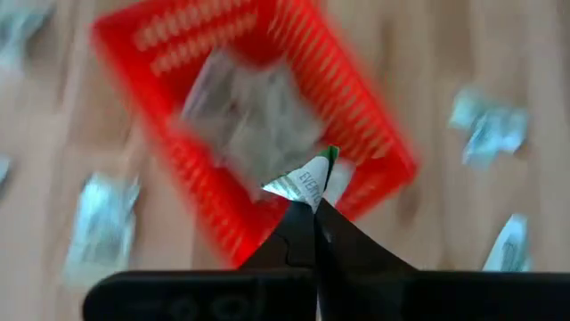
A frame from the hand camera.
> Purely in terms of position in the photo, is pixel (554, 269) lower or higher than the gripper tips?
Pixel (554, 269) is lower in the photo.
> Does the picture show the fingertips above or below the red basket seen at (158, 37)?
In the picture, the fingertips are below the red basket seen at (158, 37).
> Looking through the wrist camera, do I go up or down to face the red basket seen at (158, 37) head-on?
That's a move up.
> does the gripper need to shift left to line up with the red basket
yes
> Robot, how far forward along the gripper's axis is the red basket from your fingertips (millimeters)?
Around 85 millimetres to go.
